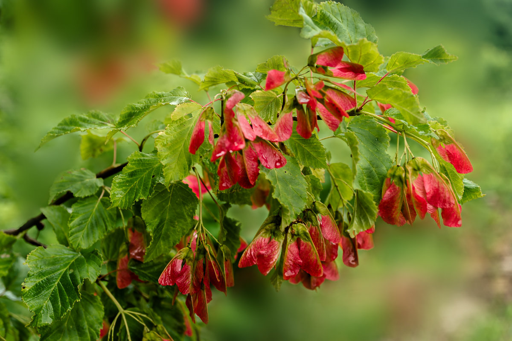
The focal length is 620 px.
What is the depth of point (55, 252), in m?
0.365
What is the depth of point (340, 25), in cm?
31.7
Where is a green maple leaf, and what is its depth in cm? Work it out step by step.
Pixel: (56, 281)
Edge pixels: (30, 324), (94, 251)
Size in pixels = sqrt((94 - 30)^2 + (324 - 251)^2) = 97 px
Physical size ≈ 5.5 cm
Distance = focal length * physical size / size in pixels = 620 * 5.5 / 97 = 35.2 cm
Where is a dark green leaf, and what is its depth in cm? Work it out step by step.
Pixel: (370, 154)
Edge pixels: (368, 117), (376, 202)
Size in pixels = sqrt((376 - 368)^2 + (202 - 117)^2) = 85 px
Physical size ≈ 4.3 cm
Distance = focal length * physical size / size in pixels = 620 * 4.3 / 85 = 31.4 cm
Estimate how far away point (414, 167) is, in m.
0.313
